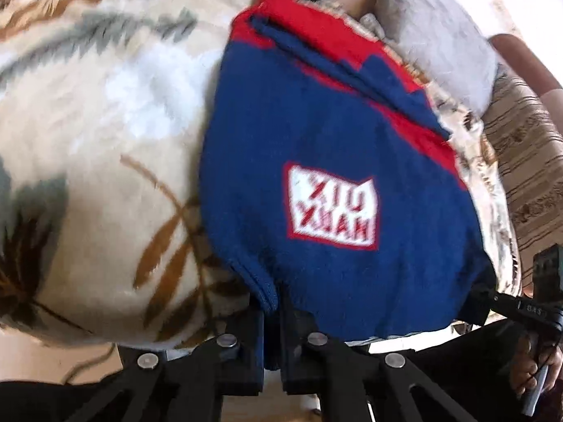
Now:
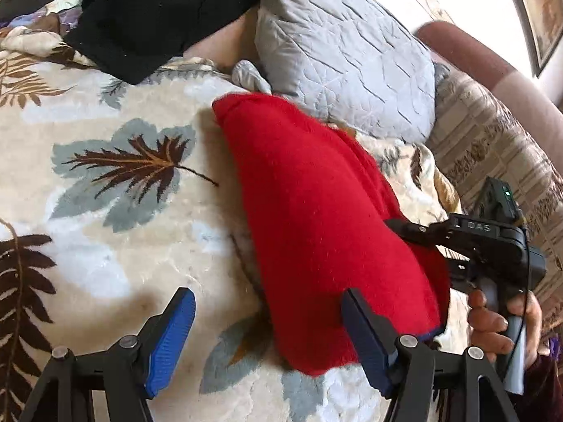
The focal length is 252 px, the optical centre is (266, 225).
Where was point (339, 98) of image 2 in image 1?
[423, 54]
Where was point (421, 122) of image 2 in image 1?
[479, 98]
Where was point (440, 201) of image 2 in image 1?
[482, 155]
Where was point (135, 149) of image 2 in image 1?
hidden
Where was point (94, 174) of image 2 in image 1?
hidden
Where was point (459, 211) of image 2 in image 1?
[495, 167]
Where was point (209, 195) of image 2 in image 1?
hidden
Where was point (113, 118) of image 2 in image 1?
hidden
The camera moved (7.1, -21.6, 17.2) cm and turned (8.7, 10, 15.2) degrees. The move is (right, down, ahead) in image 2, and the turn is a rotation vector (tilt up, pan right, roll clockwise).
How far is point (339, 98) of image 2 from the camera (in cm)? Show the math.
Same point in image 1: (423, 54)
Lens distortion: too large to triangulate
Depth by eye ≈ 35.7 cm
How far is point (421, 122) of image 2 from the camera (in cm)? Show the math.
Same point in image 1: (479, 98)
Lens distortion: too large to triangulate
Depth by eye ≈ 53.2 cm
